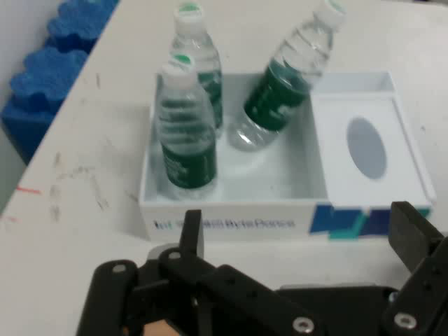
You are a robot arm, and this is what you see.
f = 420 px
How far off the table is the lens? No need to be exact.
The camera is at 17 inches.
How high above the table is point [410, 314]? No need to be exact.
It's 14 inches up.
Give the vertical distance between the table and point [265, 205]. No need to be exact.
Its height is 3 inches.
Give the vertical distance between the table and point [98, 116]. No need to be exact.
It's 0 inches up.
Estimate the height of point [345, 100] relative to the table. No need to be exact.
Its height is 3 inches.
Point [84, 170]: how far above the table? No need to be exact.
It's 0 inches up.
